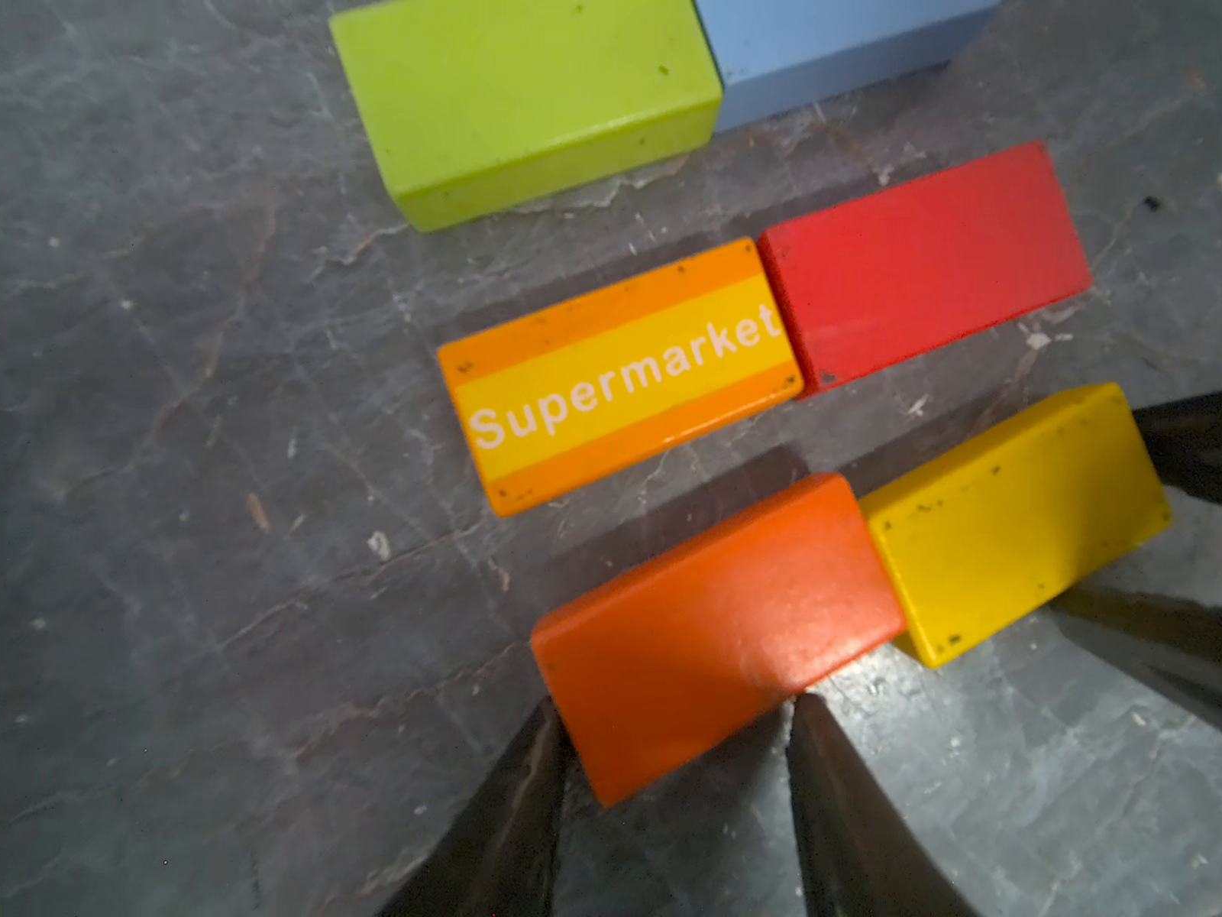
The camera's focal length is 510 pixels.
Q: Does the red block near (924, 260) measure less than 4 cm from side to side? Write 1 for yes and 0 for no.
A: 1
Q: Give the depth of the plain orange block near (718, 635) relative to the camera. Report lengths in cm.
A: I'd estimate 9 cm.
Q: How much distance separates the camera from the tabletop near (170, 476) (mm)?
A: Its depth is about 90 mm.
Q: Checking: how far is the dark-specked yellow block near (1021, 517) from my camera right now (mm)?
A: It's about 97 mm away.
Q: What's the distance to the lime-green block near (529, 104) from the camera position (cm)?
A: I'd estimate 9 cm.
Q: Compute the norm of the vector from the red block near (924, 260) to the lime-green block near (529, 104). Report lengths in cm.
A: About 8 cm, straight-line.
